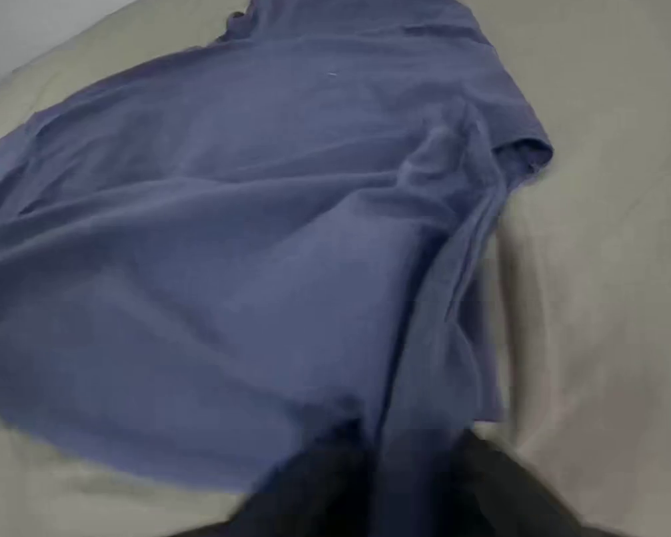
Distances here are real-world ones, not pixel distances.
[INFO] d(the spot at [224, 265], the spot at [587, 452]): 6.4 inches
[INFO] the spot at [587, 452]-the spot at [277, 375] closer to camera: the spot at [587, 452]
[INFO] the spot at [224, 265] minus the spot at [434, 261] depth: 1.4 inches
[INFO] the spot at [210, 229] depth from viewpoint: 7.0 inches
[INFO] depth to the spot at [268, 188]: 6.8 inches
